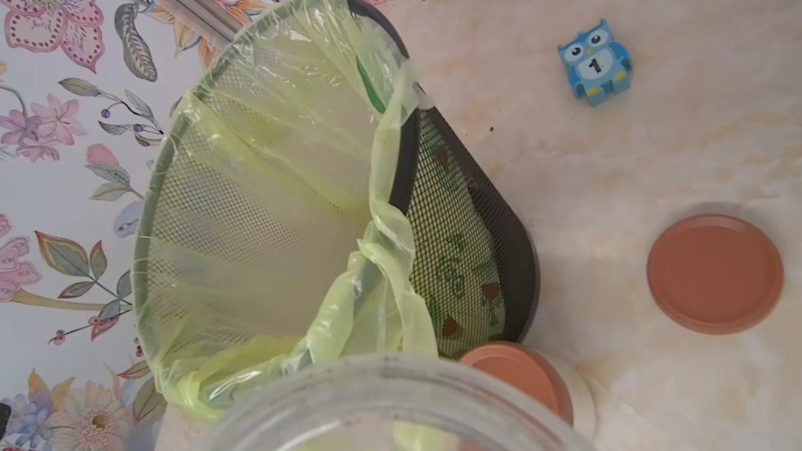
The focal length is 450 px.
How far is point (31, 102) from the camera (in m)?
0.593
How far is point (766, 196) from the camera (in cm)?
33.9
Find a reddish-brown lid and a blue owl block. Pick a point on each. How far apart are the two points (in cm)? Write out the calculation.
Reddish-brown lid: pixel (713, 258), depth ≈ 33.2 cm
Blue owl block: pixel (596, 60), depth ≈ 42.6 cm
Offset across the image ≈ 17.6 cm
Depth offset = 42.6 − 33.2 = 9.4 cm
Total distance = √(offset across the image² + depth offset²) = √(17.6² + 9.4²) = 20.0 cm
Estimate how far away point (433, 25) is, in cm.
58.8
